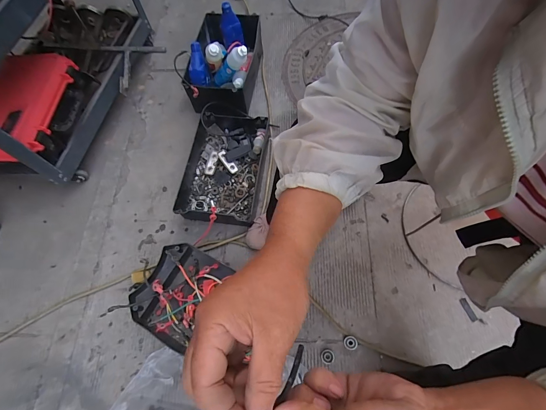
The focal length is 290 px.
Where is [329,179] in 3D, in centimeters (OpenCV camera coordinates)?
(5.2, -2.4, 27.2)

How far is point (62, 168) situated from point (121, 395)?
2.015 feet

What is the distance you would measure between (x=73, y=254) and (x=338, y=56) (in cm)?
88.6

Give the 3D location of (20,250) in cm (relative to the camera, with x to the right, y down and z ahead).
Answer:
(-73.5, 13.0, 84.9)

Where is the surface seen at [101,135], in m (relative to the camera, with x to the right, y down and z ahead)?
(-0.562, -0.227, 0.948)

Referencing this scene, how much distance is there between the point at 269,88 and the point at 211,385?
0.949 metres

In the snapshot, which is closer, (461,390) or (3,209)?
(461,390)

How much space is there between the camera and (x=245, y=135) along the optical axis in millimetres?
896

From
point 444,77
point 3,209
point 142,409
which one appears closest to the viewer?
point 444,77

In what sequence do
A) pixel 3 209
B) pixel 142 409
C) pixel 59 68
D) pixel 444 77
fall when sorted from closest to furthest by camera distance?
1. pixel 444 77
2. pixel 142 409
3. pixel 59 68
4. pixel 3 209

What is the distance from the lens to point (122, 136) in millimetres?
973

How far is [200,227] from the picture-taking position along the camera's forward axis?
845 mm

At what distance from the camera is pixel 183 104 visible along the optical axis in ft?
3.250

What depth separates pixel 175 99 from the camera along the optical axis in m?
0.996

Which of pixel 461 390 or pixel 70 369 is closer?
pixel 461 390

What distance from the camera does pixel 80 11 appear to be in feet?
3.166

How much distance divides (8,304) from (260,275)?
0.937 m

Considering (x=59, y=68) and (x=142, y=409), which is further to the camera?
(x=59, y=68)

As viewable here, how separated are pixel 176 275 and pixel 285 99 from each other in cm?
65.0

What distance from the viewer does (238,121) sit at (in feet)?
2.897

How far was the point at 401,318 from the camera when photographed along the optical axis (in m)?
0.739

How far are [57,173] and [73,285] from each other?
0.312m

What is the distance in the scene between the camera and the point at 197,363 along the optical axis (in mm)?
188
